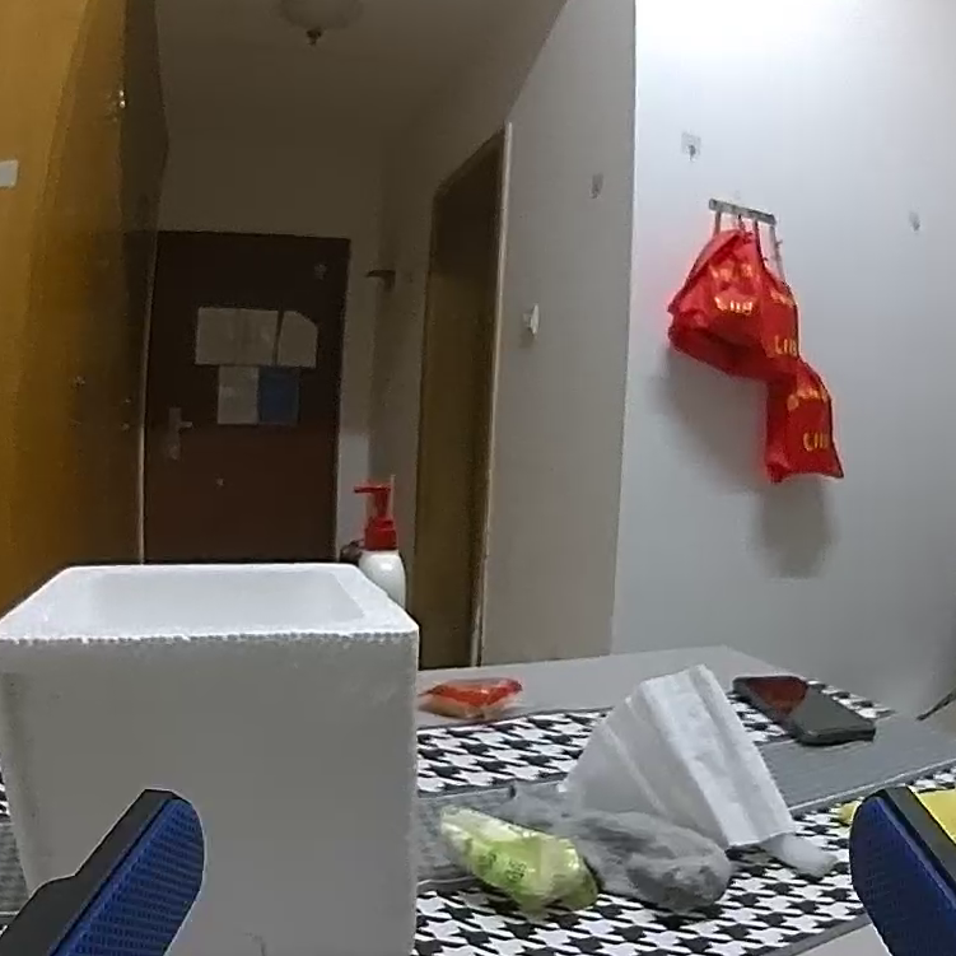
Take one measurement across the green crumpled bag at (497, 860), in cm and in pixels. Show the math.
Physical size: about 8.8 cm
Edge pixels: (439, 841), (597, 893)
Apparent size = sqrt((597 - 439)^2 + (893 - 841)^2) = 166 px
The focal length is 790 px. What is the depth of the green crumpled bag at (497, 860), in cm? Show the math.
Depth = focal length * physical size / apparent size = 790 * 8.8 / 166 = 41.9 cm
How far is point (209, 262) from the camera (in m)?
3.66
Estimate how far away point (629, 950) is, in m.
0.35
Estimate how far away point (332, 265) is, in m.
3.91
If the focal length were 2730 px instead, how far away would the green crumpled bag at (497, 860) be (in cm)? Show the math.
Depth = focal length * physical size / apparent size = 2730 * 8.8 / 166 = 144.7 cm
